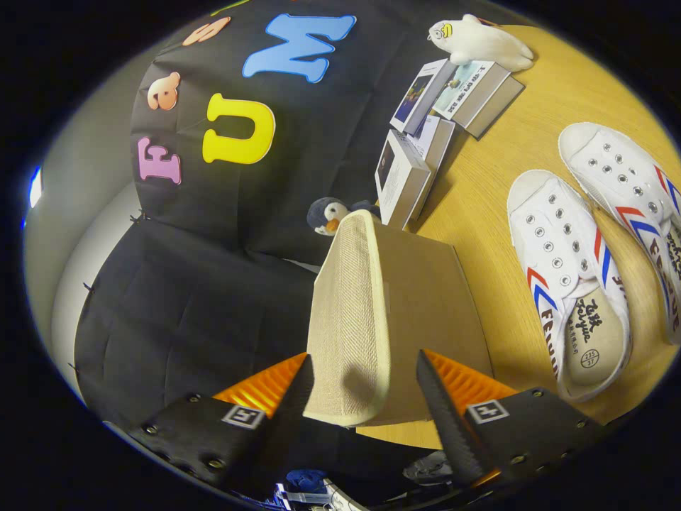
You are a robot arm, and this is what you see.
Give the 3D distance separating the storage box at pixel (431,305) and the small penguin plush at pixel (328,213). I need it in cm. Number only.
38.6
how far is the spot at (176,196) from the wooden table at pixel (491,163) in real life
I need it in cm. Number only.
126.5
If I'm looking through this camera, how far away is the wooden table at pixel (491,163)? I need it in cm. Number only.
27.0
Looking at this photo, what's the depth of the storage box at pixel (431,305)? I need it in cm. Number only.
21.2
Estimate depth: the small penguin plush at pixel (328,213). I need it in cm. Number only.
53.7
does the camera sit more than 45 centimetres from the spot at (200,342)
yes
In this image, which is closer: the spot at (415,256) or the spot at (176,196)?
spot at (415,256)
